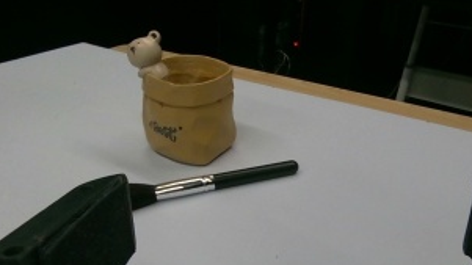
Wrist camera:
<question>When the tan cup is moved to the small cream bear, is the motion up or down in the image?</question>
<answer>up</answer>
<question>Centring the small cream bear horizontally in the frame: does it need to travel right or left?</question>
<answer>right</answer>
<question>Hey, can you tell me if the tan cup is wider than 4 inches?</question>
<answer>no</answer>
